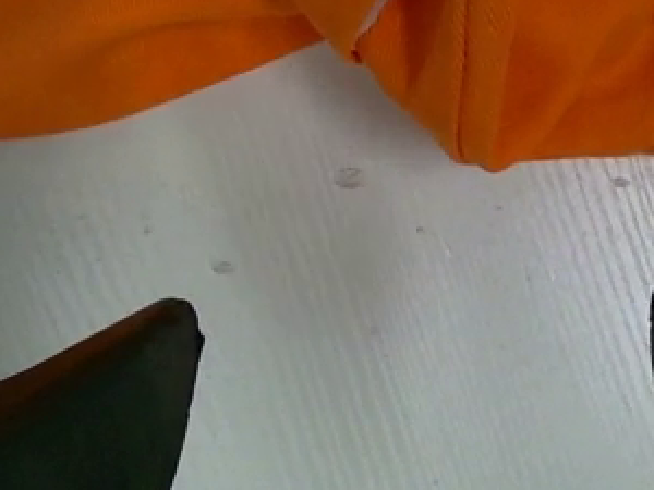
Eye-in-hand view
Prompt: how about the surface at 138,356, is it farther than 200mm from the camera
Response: No.

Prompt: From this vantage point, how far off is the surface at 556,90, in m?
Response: Approximately 0.217m.

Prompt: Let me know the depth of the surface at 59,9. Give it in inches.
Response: Approximately 9.2in.

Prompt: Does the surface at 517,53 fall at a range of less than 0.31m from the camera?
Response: Yes.

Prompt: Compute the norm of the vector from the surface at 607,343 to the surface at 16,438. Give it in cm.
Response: Approximately 20.6cm.

